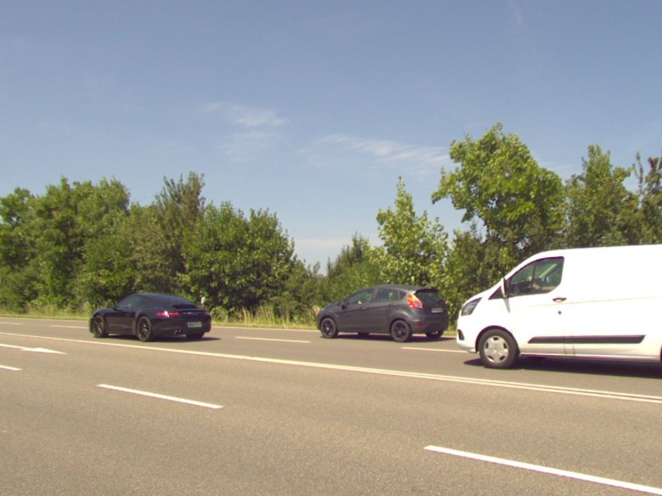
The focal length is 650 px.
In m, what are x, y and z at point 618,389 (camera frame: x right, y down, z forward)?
(3.94, 1.89, 8.84)

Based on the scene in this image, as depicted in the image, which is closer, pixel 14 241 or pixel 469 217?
pixel 469 217

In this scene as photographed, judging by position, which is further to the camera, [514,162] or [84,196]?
[84,196]

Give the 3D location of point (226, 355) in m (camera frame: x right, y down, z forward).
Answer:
(-2.32, 2.33, 14.54)

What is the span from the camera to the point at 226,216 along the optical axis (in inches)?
1324

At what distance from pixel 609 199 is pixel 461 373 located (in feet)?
41.6

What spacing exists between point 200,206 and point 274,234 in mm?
6342

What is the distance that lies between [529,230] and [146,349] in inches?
496

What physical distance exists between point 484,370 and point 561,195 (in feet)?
40.5

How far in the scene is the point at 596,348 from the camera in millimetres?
9831

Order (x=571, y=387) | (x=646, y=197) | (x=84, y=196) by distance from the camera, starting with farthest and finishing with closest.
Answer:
(x=84, y=196)
(x=646, y=197)
(x=571, y=387)

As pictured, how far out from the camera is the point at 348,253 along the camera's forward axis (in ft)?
96.4

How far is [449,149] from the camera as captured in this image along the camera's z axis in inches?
947

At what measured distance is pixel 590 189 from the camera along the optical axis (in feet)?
68.2

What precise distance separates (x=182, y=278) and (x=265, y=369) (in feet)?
81.7

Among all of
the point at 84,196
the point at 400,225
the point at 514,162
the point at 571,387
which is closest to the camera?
the point at 571,387

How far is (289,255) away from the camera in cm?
3367

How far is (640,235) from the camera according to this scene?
19098 mm

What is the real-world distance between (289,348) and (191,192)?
22167mm

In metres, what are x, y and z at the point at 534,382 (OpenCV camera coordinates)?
(2.95, 1.91, 9.39)

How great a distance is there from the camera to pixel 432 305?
52.1 feet

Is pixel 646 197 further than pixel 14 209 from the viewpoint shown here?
No

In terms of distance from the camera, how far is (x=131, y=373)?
11489 millimetres
